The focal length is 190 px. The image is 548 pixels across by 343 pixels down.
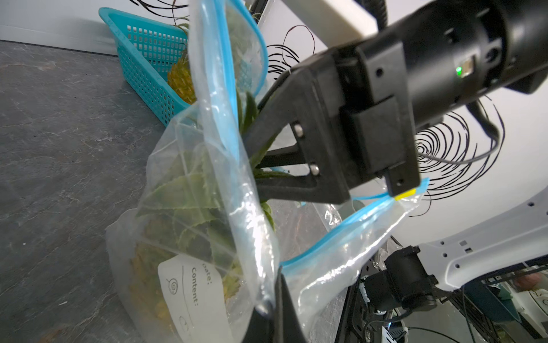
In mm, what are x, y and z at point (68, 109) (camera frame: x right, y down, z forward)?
(-326, -97, 306)

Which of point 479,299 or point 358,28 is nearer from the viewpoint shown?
point 358,28

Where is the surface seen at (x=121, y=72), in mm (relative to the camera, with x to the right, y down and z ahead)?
(-330, -207, 419)

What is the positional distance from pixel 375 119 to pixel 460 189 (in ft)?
2.216

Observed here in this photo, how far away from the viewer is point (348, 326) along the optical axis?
1.142ft

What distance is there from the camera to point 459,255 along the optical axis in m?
0.293

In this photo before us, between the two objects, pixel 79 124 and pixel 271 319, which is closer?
pixel 271 319

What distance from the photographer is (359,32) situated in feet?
0.303

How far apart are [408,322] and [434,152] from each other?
41.6 centimetres

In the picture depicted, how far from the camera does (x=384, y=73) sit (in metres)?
0.071

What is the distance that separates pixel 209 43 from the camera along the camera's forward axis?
8.1cm

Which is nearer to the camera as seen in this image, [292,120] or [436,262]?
[292,120]

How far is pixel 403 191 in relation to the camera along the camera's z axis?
0.093 metres

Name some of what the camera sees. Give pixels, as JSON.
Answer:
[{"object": "pineapple", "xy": [183, 205]}]

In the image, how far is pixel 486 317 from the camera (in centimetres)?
65.2

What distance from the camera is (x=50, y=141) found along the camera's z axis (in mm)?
265

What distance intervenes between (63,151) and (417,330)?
2.421ft

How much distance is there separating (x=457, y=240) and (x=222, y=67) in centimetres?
40.9
